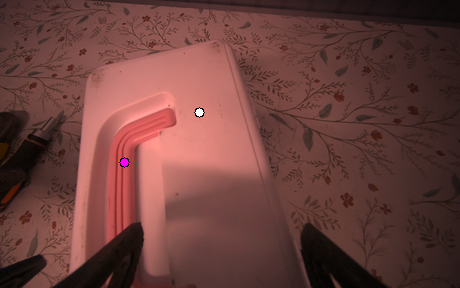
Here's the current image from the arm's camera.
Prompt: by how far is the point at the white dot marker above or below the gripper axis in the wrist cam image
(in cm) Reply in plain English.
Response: Relative to where the jaws point in the wrist view, the point at the white dot marker is 5.0 cm up.

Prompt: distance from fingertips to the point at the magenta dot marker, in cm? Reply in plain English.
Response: The Euclidean distance from the gripper fingertips to the point at the magenta dot marker is 8.4 cm.

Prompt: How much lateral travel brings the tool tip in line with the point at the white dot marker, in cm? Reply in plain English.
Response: The horizontal offset in the image from the tool tip to the point at the white dot marker is 1.6 cm to the left.

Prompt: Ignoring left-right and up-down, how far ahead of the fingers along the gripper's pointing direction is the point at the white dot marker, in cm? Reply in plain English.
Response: The along-axis distance from the fingertips to the point at the white dot marker works out to 5.8 cm.

